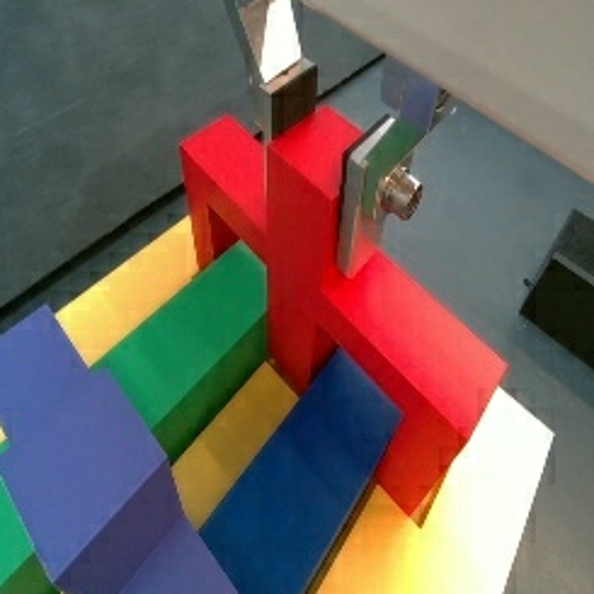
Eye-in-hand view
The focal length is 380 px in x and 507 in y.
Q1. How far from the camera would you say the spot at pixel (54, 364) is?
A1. In camera coordinates, the spot at pixel (54, 364) has a depth of 14.3 cm.

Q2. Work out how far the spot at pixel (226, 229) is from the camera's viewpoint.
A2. The estimated depth of the spot at pixel (226, 229) from the camera is 20.7 cm.

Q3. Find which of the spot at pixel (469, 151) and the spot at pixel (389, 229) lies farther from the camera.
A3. Out of the spot at pixel (469, 151) and the spot at pixel (389, 229), the one further from the camera is the spot at pixel (469, 151).

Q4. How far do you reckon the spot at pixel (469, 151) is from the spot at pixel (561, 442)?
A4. The distance separating the spot at pixel (469, 151) and the spot at pixel (561, 442) is roughly 26.6 cm.

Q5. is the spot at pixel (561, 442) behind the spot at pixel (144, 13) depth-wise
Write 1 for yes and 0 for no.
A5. 0

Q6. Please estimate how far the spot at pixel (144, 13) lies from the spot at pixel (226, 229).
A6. The distance separating the spot at pixel (144, 13) and the spot at pixel (226, 229) is roughly 21.7 cm.

